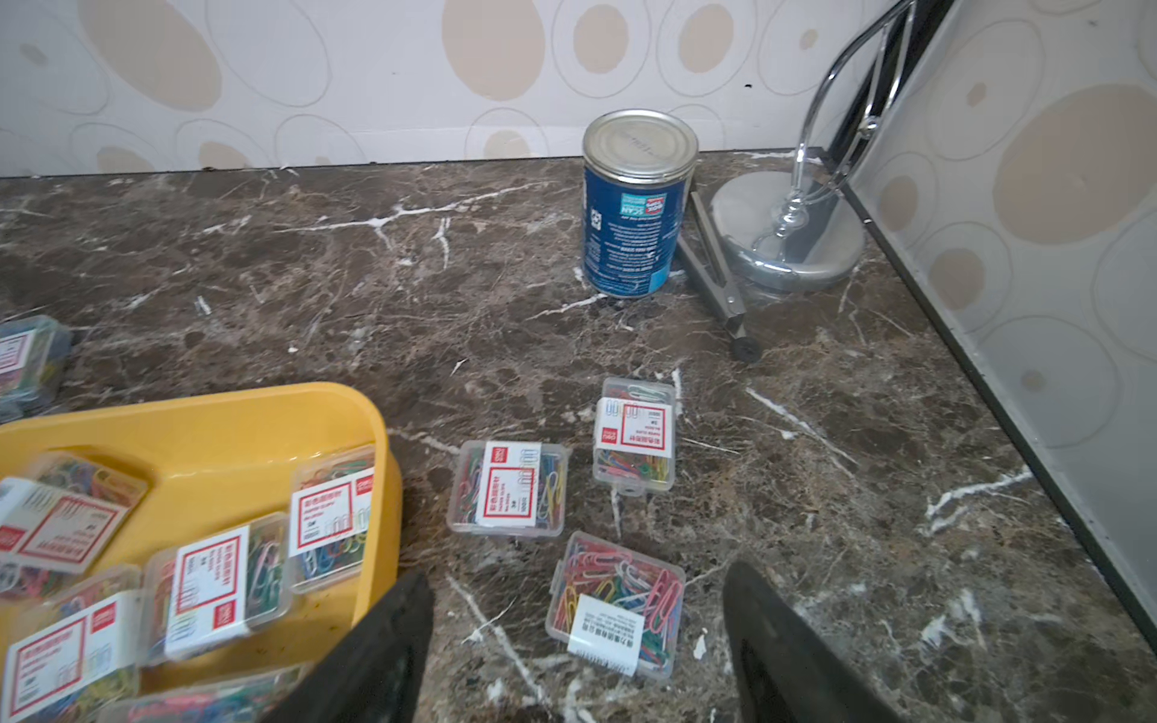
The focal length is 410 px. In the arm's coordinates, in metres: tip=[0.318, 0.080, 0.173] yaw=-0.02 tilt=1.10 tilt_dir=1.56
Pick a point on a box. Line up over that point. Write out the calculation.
Box: at (619, 599)
Spot straight below the gripper: (580, 638)
Gap right in the picture ≈ 0.021 m
Gap up in the picture ≈ 0.016 m
Picture right, in the arm's axes = (cos(yaw), sin(yaw)) = (cos(-0.02), sin(-0.02)) = (1.000, -0.020)
Picture up, in the arm's axes = (-sin(yaw), cos(yaw)) = (0.020, 1.000)
Move = gap right * picture right + gap up * picture up = 0.021 * (1.000, -0.020) + 0.016 * (0.020, 1.000) = (0.021, 0.016) m
Target = tip + move = (0.318, 0.080) + (0.021, 0.016) = (0.339, 0.096) m
Length of the move = sqrt(0.021^2 + 0.016^2) = 0.026 m
Lined up already (within 0.02 m)? 0.026 >= 0.02, so no
